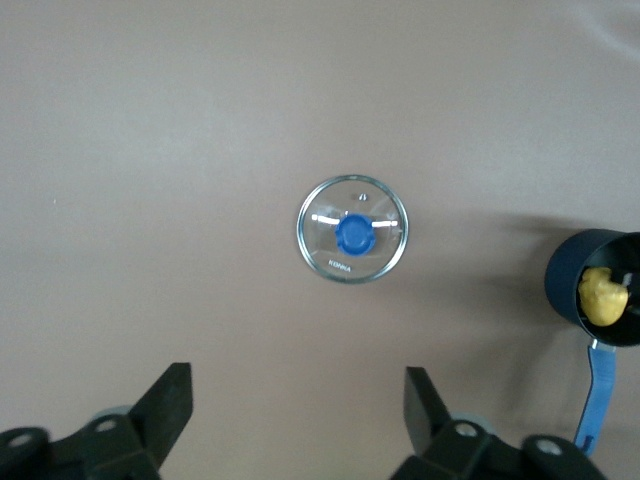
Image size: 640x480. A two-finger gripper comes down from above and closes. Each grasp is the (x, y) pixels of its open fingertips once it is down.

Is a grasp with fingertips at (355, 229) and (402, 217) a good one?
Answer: No

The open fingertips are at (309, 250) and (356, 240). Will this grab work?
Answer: No

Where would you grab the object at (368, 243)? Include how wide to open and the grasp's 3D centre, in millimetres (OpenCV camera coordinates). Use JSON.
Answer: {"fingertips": [[332, 247], [374, 217]], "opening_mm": 79, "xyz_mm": [46, -17, 587]}

